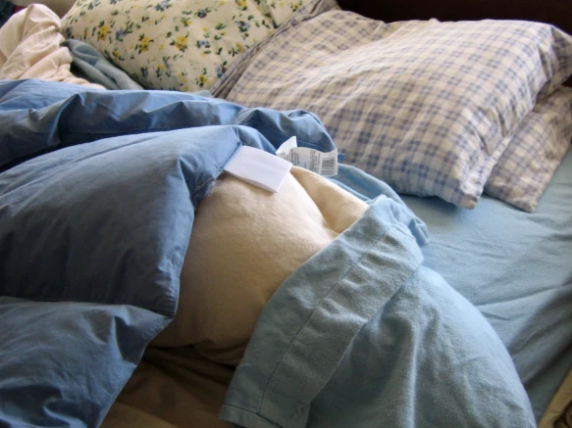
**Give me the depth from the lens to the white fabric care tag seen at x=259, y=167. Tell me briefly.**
Around 1.49 m.

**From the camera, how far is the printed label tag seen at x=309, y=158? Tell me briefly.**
About 1.70 m from the camera.

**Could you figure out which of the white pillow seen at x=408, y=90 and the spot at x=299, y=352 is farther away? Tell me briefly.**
The white pillow seen at x=408, y=90 is more distant.

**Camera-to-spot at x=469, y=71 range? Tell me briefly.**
It's about 1.85 m away.

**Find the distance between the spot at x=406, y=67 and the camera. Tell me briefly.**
Roughly 1.89 m.

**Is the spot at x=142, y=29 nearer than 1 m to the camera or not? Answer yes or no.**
No

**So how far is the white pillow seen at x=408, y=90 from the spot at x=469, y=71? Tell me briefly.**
It comes to 0.11 m.

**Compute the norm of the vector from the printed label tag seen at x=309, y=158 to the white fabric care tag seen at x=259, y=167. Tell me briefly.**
Straight line: 0.22 m.

